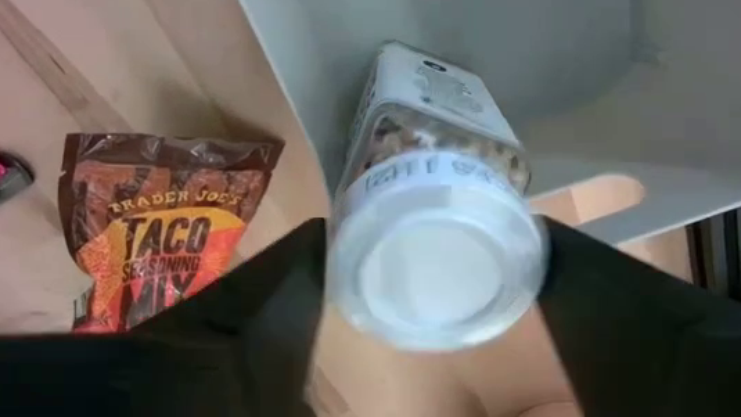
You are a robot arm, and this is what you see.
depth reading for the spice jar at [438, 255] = 9 cm
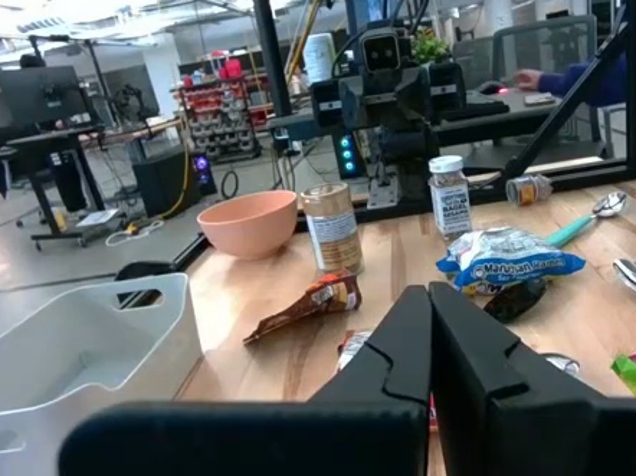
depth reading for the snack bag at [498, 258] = 44 cm
